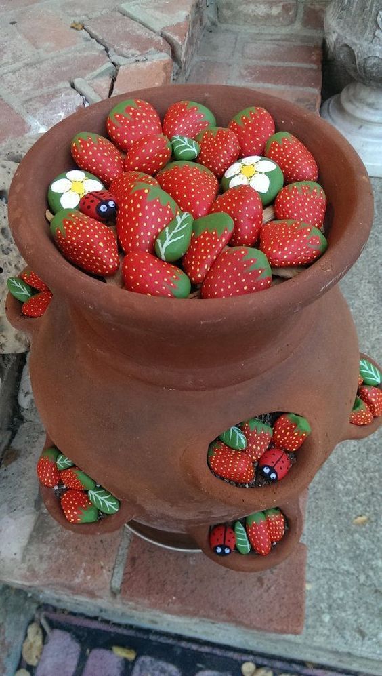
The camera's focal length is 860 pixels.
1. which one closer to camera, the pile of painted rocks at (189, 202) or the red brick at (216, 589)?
The pile of painted rocks
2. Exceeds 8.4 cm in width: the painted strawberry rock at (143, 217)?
No
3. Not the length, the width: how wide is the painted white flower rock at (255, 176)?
Approx. 5.0 cm
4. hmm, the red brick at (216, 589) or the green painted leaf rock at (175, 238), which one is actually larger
The red brick
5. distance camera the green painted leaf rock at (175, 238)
Approx. 67.1 cm
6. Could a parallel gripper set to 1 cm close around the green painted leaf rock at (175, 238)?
No
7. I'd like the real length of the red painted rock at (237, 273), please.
Approx. 5.4 cm
